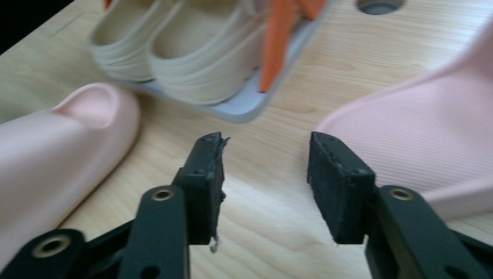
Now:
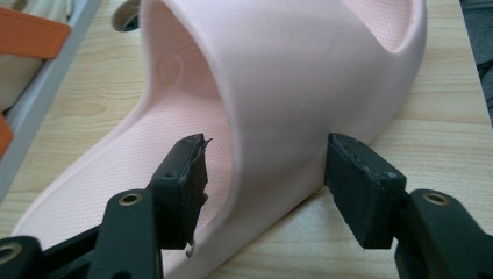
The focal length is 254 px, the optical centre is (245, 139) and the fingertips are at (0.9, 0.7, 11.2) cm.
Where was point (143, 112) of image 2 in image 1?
[422, 81]
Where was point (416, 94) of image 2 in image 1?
out of view
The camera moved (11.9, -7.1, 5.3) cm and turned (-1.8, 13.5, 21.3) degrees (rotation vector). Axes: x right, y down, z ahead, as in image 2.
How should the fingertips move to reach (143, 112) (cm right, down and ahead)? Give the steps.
Match in image 1: (422, 81)
Lens distortion: small
Corrected for the turn = (422, 81) rotated by (1.8, -13.5, -21.3) degrees = (317, 35)
Parallax in x = 317 − 143 = 174 px
Pixels from centre = 317 − 245 = 72 px
Depth = (focal length × move right − pixels from centre × move ahead) / parallax = (254 × 11.9 − 72 × 5.3) / 174 = (3022.6 − 381.6) / 174 = 2641 / 174 = 15.2 cm
Right of the camera = (x − centre x) × depth / focal length = (143 − 245) × 15.2 / 254 = -6.1 cm
Down from the camera = (y − centre y) × depth / focal length = (112 − 139) × 15.2 / 254 = -1.6 cm
From the fingertips = (right, down, depth) − fingertips = (-6.1, -1.6, 15.2) − (0.9, 0.7, 11.2) = (-7.0, -2.3, 4.0) cm
Would closing now pinch that exact spot? no
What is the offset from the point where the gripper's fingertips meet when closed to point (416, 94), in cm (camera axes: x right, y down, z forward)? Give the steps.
Match in image 1: out of view, so can't triangulate
Estimated depth ≈ 14.3 cm
Right of the camera = (x − centre x) × depth / focal length = (416 − 245) × 14.3 / 254 = 9.6 cm
Down from the camera = (y − centre y) × depth / focal length = (94 − 139) × 14.3 / 254 = -2.5 cm
From the fingertips = (right, down, depth) − fingertips = (9.6, -2.5, 14.3) − (0.9, 0.7, 11.2) = (8.7, -3.2, 3.1) cm
Would closing now pinch that exact spot? no
